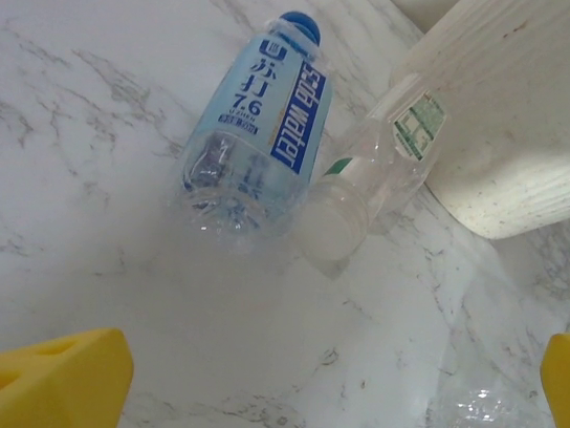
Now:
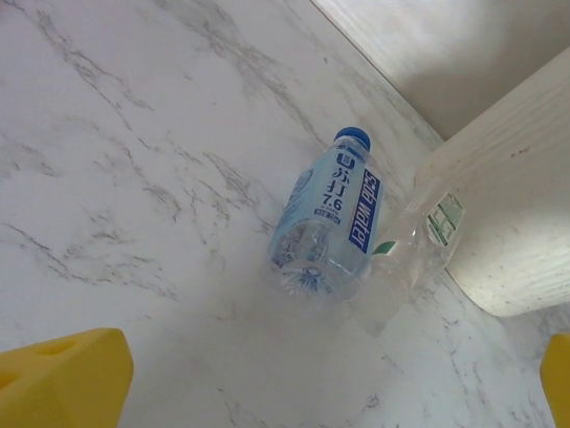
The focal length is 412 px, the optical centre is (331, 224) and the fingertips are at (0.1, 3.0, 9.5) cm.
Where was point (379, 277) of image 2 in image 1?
[327, 205]
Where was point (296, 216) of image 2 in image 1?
[200, 128]
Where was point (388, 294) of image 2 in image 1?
[339, 226]
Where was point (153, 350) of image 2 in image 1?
out of view
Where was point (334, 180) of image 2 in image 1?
[253, 76]
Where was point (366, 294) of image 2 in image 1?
[311, 227]
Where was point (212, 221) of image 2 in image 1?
[86, 144]
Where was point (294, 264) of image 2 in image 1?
[200, 194]
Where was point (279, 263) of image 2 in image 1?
[181, 194]
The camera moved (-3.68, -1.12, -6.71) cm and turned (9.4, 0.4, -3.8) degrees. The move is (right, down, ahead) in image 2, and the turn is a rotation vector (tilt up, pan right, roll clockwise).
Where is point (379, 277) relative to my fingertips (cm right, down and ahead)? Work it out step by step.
Same point in image 1: (327, 205)
Lens distortion: small
With the camera's turn undone = (327, 205) rotated by (-9.4, -0.4, 3.8) degrees = (323, 272)
Parallax in x = 323 - 379 = -56 px
Pixels from centre = 323 - 331 = -8 px
Depth = (focal length * move right - pixels from centre * move ahead) / parallax = (412 * (-3.68) - (-8) * (-6.71)) / (-56) = (-1516.16 - 53.68) / (-56) = -1569.84 / (-56) = 28.0 cm
Right of the camera = (x - centre x) * depth / focal length = (379 - 331) * 28.0 / 412 = 3.3 cm
Down from the camera = (y - centre y) * depth / focal length = (277 - 224) * 28.0 / 412 = 3.6 cm
Offset = (right, down, depth) - fingertips = (3.3, 3.6, 28.0) - (0.1, 3.0, 9.5) = (3.2, 0.6, 18.5) cm
Between the fingers? no
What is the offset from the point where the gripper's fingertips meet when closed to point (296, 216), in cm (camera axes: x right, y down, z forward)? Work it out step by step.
Same point in image 1: (200, 128)
Lens distortion: small
With the camera's turn undone = (200, 128) rotated by (-9.4, -0.4, 3.8) degrees = (205, 189)
Parallax in x = 205 - 296 = -91 px
Pixels from centre = 205 - 331 = -126 px
Depth = (focal length * move right - pixels from centre * move ahead) / parallax = (412 * (-3.68) - (-126) * (-6.71)) / (-91) = (-1516.16 - 845.46) / (-91) = -2361.62 / (-91) = 26.0 cm
Right of the camera = (x - centre x) * depth / focal length = (296 - 331) * 26.0 / 412 = -2.2 cm
Down from the camera = (y - centre y) * depth / focal length = (216 - 224) * 26.0 / 412 = -0.5 cm
Offset = (right, down, depth) - fingertips = (-2.2, -0.5, 26.0) - (0.1, 3.0, 9.5) = (-2.3, -3.5, 16.5) cm
Between the fingers? no
